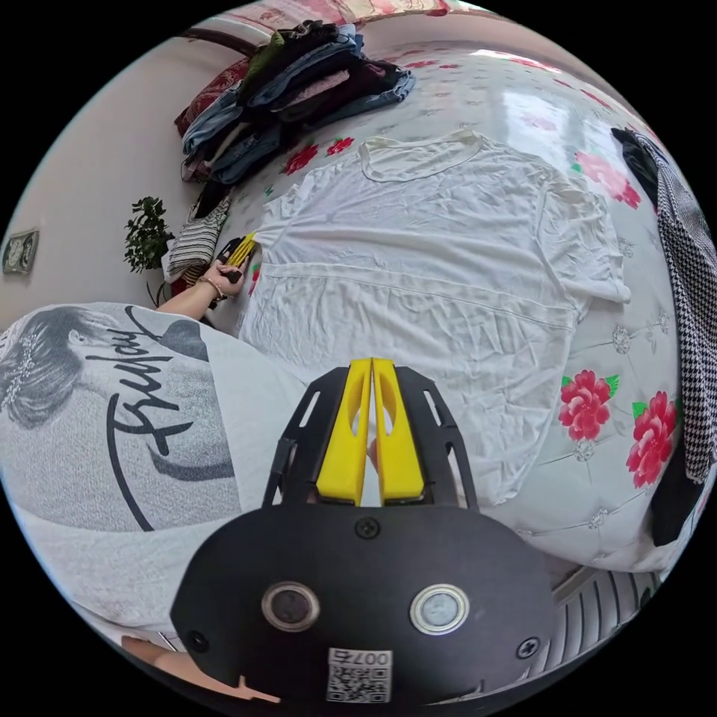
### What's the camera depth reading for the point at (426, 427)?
It's roughly 75 mm from the lens.

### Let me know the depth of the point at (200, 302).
Its depth is about 345 mm.

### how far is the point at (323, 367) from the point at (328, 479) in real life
The distance is about 222 mm.

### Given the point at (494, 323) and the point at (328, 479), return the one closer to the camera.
Closer: the point at (328, 479)

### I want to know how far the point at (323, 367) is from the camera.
The depth is 276 mm.

